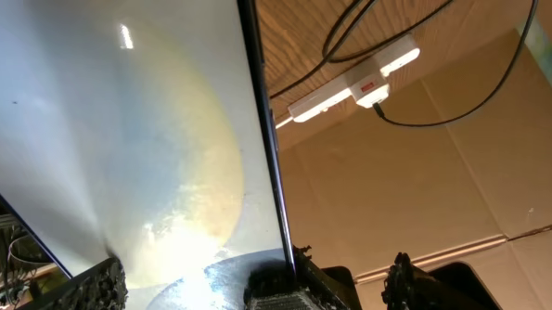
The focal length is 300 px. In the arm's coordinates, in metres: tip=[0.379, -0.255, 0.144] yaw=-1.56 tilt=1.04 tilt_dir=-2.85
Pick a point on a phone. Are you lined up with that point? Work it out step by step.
Phone: pixel (121, 140)
Going straight down, the gripper lands at: (258, 274)
Error right in the image: about -0.014 m
Error up in the image: about 0.030 m
Image right, in the arm's axes = (cos(yaw), sin(yaw)) = (cos(-1.56), sin(-1.56)) = (0.011, -1.000)
Image up, in the arm's axes = (-sin(yaw), cos(yaw)) = (1.000, 0.011)
Move = error right * image right + error up * image up = -0.014 * (0.011, -1.000) + 0.030 * (1.000, 0.011) = (0.030, 0.014) m
Goal = tip + move = (0.379, -0.255) + (0.030, 0.014) = (0.409, -0.241) m
Distance to move = sqrt(0.030^2 + 0.014^2) = 0.033 m
Lined up (within 0.02 m)? 0.033 >= 0.02, so no
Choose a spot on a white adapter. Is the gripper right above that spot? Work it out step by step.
White adapter: pixel (360, 83)
Going straight down, the gripper lands at: (258, 274)
Error right in the image: about 0.216 m
Error up in the image: about -0.312 m (as if seen from straight overhead; perspective puts the point's pixel above the landing spot)
Image right, in the arm's axes = (cos(yaw), sin(yaw)) = (cos(-1.56), sin(-1.56)) = (0.011, -1.000)
Image up, in the arm's axes = (-sin(yaw), cos(yaw)) = (1.000, 0.011)
Move = error right * image right + error up * image up = 0.216 * (0.011, -1.000) + (-0.312) * (1.000, 0.011) = (-0.310, -0.219) m
Goal = tip + move = (0.379, -0.255) + (-0.310, -0.219) = (0.069, -0.474) m
Distance to move = sqrt((-0.310)^2 + (-0.219)^2) = 0.380 m
Lined up (within 0.02 m)? 0.380 >= 0.02, so no
